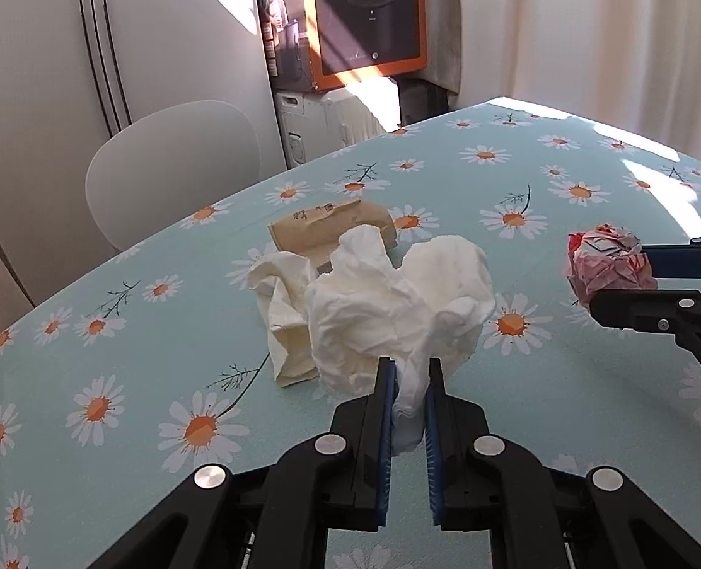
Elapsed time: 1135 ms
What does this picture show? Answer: A black gripper is holding a crumpled white tissue over a table with a blue daisy-patterned cloth, while another gripper at the right holds a crumpled red and white ball.
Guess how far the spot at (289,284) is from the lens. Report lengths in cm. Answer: 24.4 centimetres
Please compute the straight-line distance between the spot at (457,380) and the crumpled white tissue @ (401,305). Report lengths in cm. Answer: 11.2 centimetres
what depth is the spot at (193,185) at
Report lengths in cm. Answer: 75.9 centimetres
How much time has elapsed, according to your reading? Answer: The elapsed time is 1135 ms.
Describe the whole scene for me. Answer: I'm looking across a table covered in a light blue cloth printed with daisies, with crumpled pieces of white, cream and brown material near the middle. My gripper has hold of a white piece, and a second gripper on the right is holding a crumpled red and white ball. Behind the table are a white chair, pale doors, an orange-framed appliance and a light curtain, with patches of sunlight falling across the room.
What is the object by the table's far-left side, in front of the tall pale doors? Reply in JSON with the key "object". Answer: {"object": "white chair"}
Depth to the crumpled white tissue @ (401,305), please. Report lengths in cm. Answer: 12.4 centimetres
